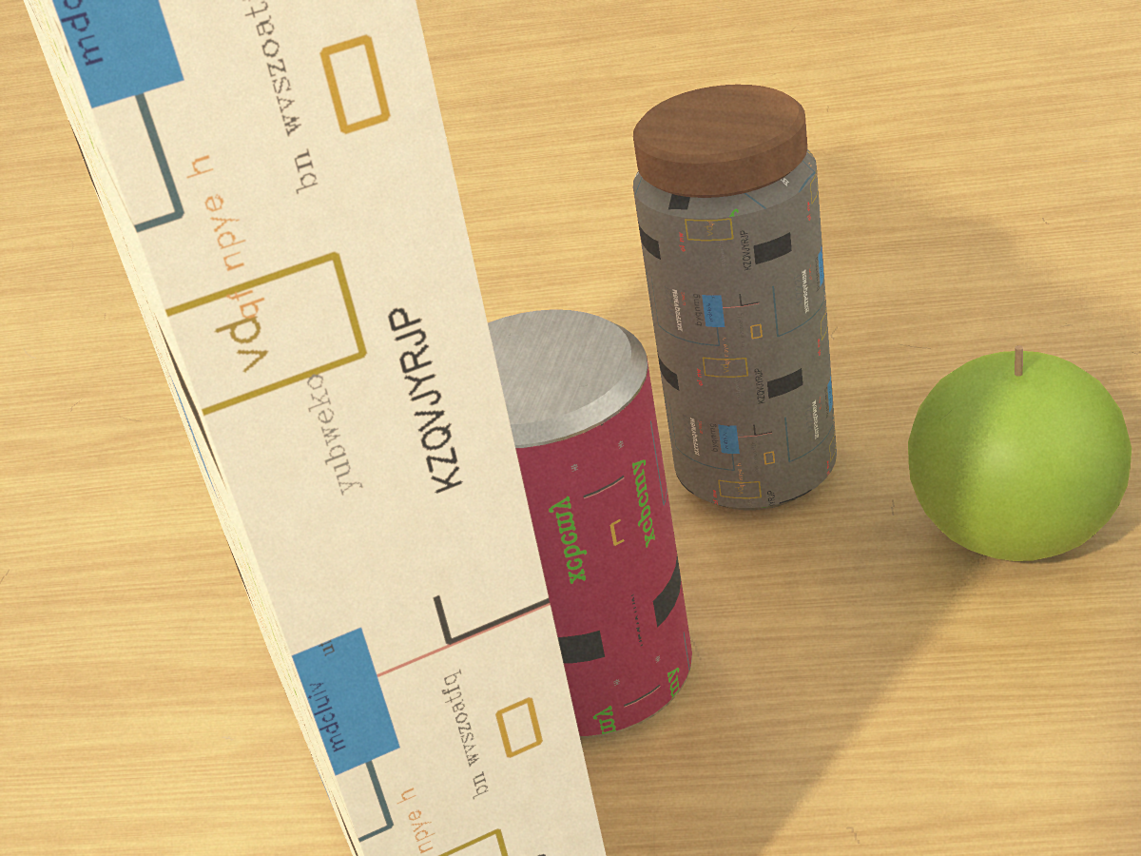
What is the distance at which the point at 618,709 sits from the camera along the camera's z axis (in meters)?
0.463

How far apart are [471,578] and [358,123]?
0.321 ft

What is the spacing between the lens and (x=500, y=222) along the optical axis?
769mm

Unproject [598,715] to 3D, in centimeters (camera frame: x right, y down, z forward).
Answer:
(0.9, 8.8, 46.3)

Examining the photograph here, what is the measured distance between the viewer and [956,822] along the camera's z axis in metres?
0.426

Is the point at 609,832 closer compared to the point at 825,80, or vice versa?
the point at 609,832

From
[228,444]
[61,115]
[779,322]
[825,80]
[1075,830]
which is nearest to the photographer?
[228,444]

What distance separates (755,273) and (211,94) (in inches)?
11.04

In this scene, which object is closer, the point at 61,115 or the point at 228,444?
the point at 228,444

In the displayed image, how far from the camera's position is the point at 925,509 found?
502mm

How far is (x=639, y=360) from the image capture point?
16.69 inches

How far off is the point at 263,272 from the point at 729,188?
0.817 ft

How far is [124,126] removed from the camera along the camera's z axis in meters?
0.229

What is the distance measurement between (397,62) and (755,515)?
1.097 feet

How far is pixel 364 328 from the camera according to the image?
26.3cm

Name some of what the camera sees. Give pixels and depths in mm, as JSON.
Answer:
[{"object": "jar", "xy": [737, 293], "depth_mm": 492}]

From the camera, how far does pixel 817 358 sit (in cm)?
52.1

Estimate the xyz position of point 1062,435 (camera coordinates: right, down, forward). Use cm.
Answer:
(15.2, 0.2, 46.8)
